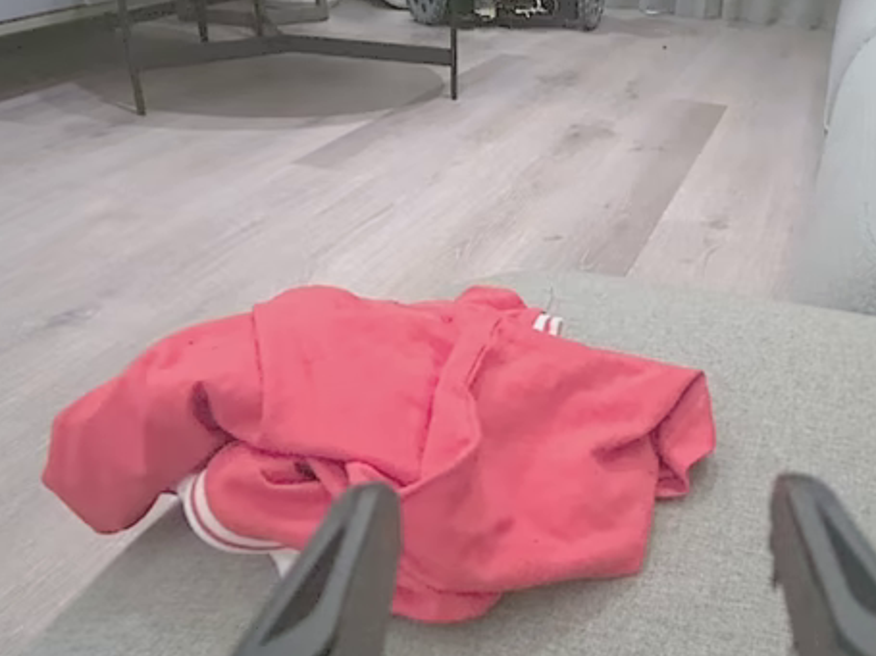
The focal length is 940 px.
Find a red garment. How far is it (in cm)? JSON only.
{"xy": [530, 435], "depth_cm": 32.0}
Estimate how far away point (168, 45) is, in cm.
256.0
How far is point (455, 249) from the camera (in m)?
1.49
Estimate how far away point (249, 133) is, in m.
1.94
